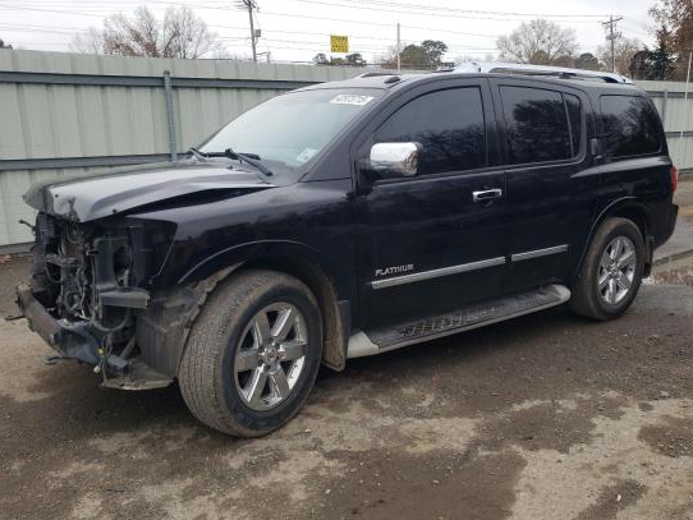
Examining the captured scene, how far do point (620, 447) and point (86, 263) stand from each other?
2.97 m

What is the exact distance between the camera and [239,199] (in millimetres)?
3520

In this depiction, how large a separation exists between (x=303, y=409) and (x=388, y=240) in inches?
44.7

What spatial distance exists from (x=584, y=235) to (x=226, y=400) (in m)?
3.24

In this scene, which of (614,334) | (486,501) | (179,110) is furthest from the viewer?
(179,110)

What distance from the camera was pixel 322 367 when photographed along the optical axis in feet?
15.3

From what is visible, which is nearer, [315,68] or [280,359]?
[280,359]

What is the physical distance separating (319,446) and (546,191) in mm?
2569

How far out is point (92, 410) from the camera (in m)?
4.04

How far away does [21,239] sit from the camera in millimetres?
8512

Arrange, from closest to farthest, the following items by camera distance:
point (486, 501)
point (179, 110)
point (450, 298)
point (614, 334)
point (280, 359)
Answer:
point (486, 501), point (280, 359), point (450, 298), point (614, 334), point (179, 110)

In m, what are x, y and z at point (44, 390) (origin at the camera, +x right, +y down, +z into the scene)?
(-1.95, 0.84, 4.38)

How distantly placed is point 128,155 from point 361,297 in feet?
20.2

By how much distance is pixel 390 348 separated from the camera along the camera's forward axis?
4.09m

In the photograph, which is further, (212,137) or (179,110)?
(179,110)

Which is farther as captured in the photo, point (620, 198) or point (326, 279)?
point (620, 198)

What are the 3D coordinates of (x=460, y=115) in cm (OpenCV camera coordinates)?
(77, -97, 449)

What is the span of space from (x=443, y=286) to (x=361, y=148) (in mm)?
1087

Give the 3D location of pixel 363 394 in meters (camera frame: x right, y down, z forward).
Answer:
(0.11, 0.85, 4.25)

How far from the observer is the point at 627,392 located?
418 centimetres

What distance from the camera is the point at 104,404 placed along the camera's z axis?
412cm

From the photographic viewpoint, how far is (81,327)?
336cm

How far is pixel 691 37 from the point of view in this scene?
34602 mm
